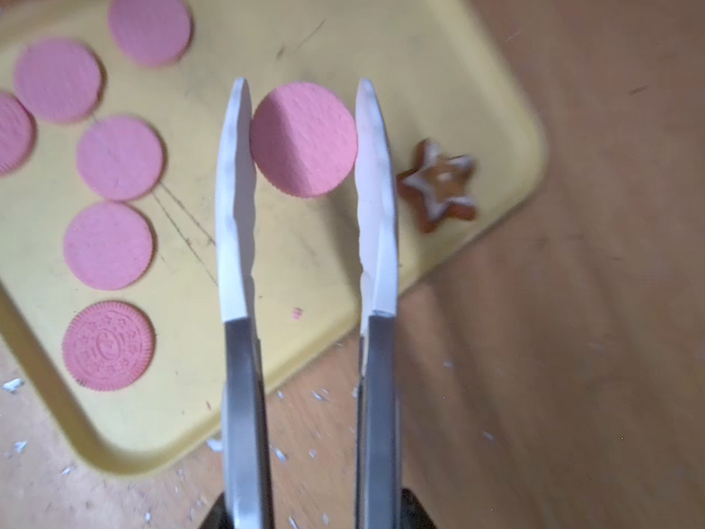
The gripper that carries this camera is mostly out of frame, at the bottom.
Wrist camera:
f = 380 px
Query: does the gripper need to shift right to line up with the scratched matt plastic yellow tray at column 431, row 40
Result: yes
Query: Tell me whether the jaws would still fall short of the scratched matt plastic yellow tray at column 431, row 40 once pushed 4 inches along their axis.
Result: yes
